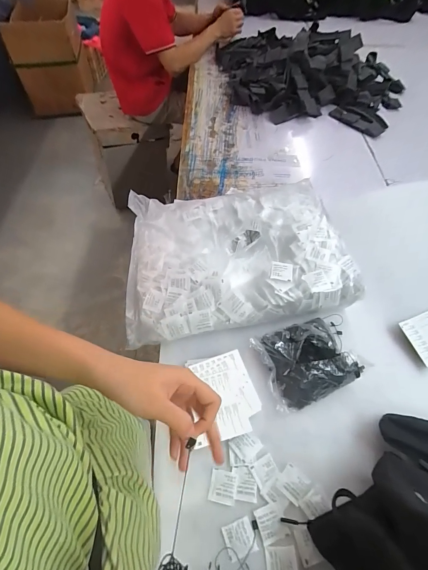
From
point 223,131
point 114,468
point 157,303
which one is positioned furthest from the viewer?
point 223,131

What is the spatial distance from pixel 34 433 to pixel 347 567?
0.38 meters

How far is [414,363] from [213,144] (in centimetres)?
81.4

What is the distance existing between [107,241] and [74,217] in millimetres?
498

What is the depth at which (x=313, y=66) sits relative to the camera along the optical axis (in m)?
1.06

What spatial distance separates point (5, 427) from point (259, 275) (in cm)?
45.0

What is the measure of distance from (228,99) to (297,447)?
119.9 centimetres

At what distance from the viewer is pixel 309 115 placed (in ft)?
3.49

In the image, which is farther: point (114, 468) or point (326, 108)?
point (326, 108)

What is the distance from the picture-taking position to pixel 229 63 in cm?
132.4

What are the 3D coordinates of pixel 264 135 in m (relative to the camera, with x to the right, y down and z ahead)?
(0.172, -0.509, 1.019)

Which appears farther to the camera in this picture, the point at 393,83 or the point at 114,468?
the point at 393,83

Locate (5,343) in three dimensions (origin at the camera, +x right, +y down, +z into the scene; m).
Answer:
(-0.206, 0.057, 0.296)

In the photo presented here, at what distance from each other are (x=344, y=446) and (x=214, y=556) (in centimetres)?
24.9

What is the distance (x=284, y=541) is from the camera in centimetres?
41.2

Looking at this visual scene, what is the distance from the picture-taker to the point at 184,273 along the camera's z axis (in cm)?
55.9

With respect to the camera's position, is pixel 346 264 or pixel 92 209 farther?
pixel 92 209

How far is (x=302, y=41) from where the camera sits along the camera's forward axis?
43.42 inches

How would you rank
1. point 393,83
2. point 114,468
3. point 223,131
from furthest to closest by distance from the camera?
point 393,83
point 223,131
point 114,468

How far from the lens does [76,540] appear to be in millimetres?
224

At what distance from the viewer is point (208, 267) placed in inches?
22.12

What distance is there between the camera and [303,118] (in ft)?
3.45

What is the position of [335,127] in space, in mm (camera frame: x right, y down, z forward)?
(411, -537, 1019)
